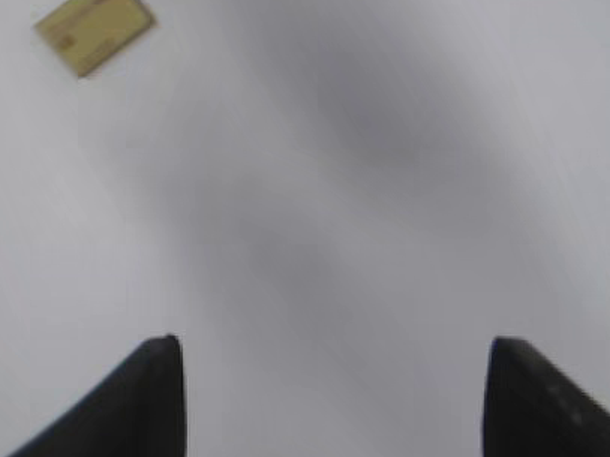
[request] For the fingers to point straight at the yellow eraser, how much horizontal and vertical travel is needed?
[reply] Left by 7.9cm; up by 4.0cm
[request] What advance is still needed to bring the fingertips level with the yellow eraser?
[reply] ~14.9cm
